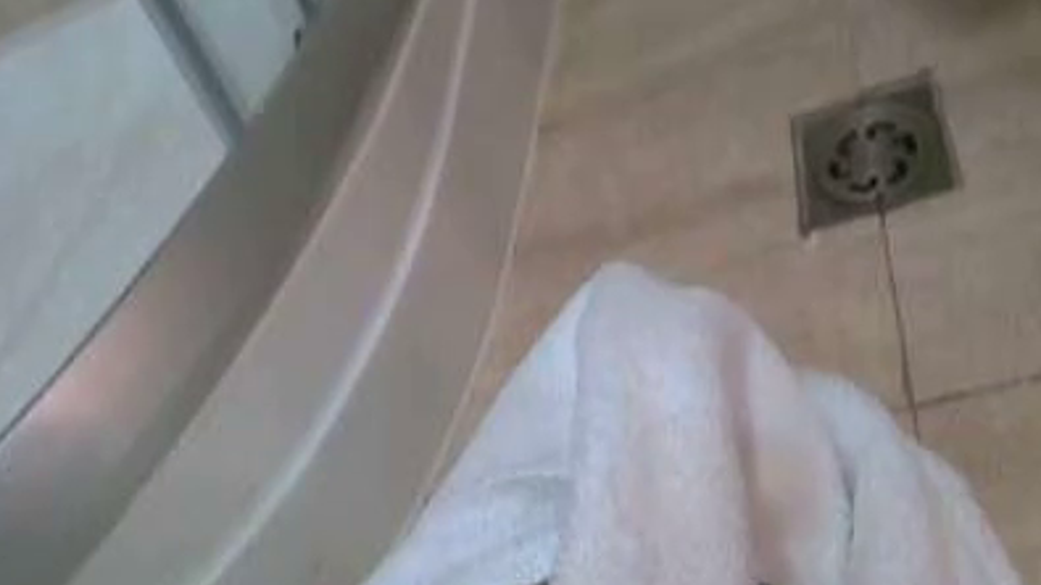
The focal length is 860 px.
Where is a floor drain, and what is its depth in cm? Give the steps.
Pixel: (873, 151)
Opposite edges: (796, 172), (943, 131)
Size in the image = √((943 − 796)² + (172 − 131)²) = 153 px
True size ≈ 9.5 cm
Depth = focal length × true size / size in the image = 860 × 9.5 / 153 = 53.4 cm
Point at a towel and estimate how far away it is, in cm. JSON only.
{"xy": [657, 470], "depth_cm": 20.4}
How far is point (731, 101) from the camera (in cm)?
64.8
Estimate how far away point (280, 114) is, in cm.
49.2
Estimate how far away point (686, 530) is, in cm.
19.4
